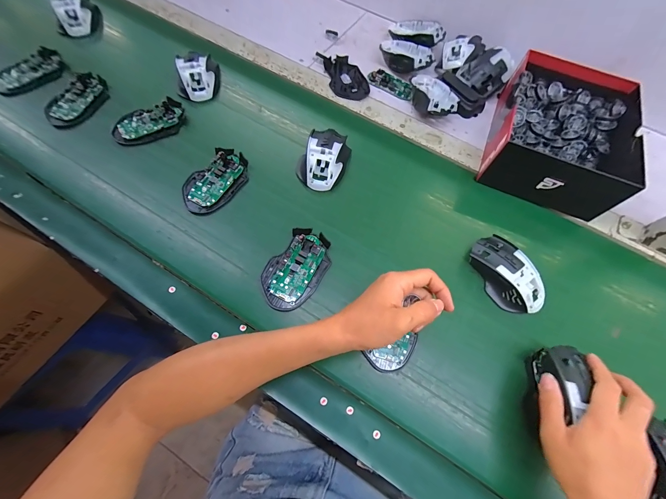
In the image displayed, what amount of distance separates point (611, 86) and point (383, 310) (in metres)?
0.580

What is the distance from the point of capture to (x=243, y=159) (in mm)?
469

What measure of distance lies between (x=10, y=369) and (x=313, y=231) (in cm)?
62.0

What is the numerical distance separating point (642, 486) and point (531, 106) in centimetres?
52.5

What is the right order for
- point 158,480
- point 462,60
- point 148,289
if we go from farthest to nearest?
point 158,480, point 462,60, point 148,289

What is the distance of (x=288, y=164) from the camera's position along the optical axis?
47.9cm

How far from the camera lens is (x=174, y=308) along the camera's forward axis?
0.375 m

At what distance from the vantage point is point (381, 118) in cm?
53.4

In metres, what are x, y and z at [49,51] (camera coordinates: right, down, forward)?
(-0.507, -0.354, 0.522)

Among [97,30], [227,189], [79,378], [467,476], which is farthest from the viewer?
[79,378]

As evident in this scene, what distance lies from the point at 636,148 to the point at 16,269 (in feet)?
3.173

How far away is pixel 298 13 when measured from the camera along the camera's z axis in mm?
672

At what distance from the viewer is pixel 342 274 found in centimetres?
41.0

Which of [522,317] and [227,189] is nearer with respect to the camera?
[522,317]

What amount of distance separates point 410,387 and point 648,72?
821mm

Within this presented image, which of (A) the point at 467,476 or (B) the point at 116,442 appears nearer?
(B) the point at 116,442

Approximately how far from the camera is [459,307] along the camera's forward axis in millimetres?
402

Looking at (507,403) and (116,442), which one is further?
(507,403)

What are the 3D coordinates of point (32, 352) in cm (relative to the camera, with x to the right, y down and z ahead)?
(-57.1, 19.6, 55.6)

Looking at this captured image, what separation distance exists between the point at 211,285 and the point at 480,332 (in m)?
0.370

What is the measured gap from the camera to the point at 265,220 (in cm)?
42.5

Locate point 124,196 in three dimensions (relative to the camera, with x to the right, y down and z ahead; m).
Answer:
(-0.311, -0.080, 0.438)

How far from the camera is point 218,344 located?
1.022ft
